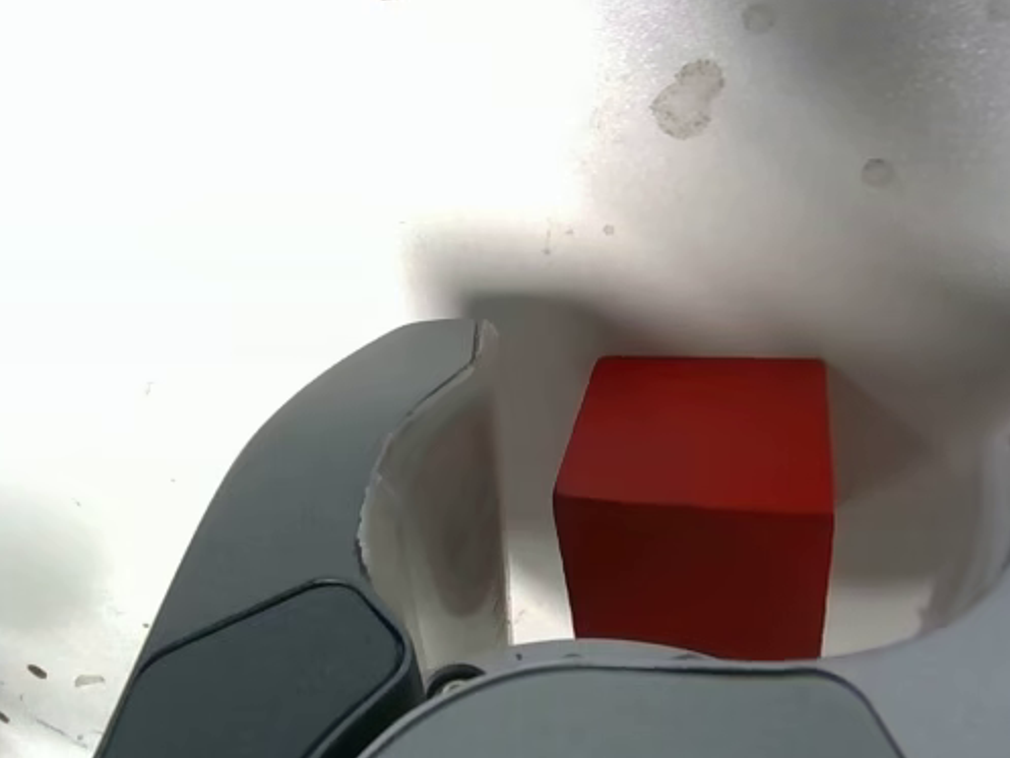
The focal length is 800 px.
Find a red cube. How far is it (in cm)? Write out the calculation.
Location: (691, 486)
Endpoints: (555, 509), (832, 509)
Size in the image = 832 - 555 = 277 px
True size ~ 3.9 cm
Distance from the camera = focal length * true size / size in the image = 800 * 3.9 / 277 = 11.3 cm
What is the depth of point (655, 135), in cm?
12.6
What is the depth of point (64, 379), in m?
0.205
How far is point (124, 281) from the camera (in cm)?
17.8
